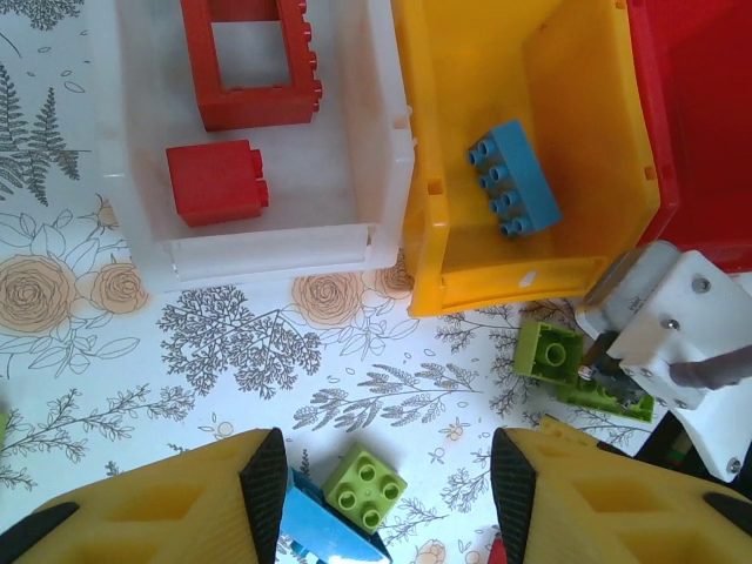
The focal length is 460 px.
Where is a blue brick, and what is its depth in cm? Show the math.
Location: (502, 158)
Edge pixels: (489, 131), (536, 231)
Size in the image = √((536 − 489)² + (231 − 131)²) = 110 px
True size ≈ 6.2 cm
Distance from the camera = focal length × true size / size in the image = 460 × 6.2 / 110 = 25.9 cm
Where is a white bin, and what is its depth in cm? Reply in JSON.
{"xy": [337, 173], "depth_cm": 26.2}
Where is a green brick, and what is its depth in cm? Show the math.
Location: (364, 488)
Edge pixels: (337, 469), (389, 509)
Size in the image = √((389 − 337)² + (509 − 469)²) = 66 px
True size ≈ 3.4 cm
Distance from the camera = focal length × true size / size in the image = 460 × 3.4 / 66 = 23.7 cm
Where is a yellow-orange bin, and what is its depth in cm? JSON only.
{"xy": [487, 64], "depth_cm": 29.0}
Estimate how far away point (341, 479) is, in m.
0.231
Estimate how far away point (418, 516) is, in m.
0.258
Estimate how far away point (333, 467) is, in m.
0.250
